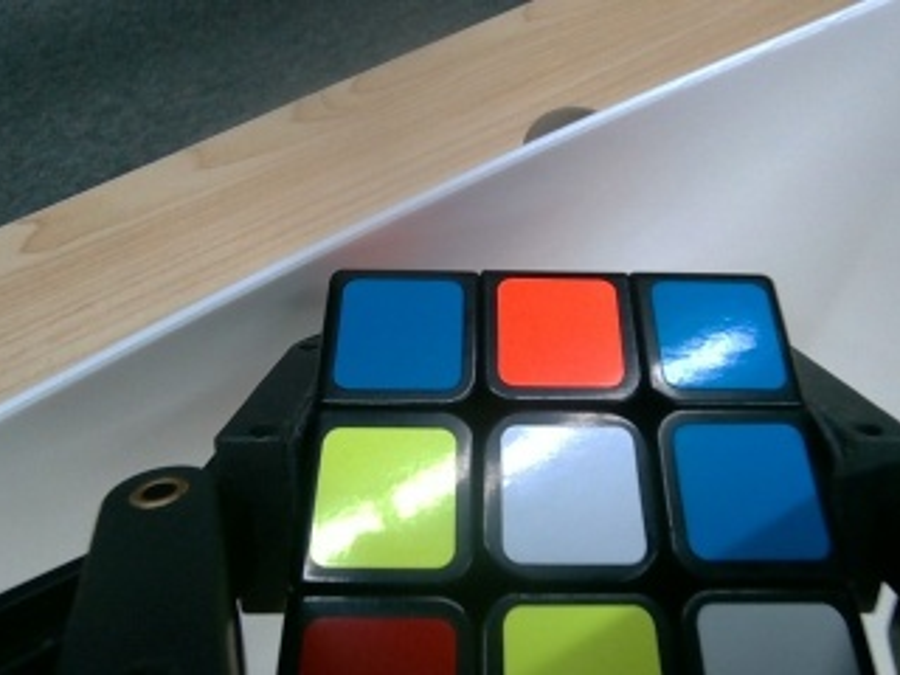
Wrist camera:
How far should the jaws open to grab the small colour cube at [392, 482]? Report lengths in mm. No need to be exact. Approx. 17 millimetres
Depth reading at the small colour cube at [392, 482]? Report lengths in mm. No need to be exact. Approx. 70 millimetres
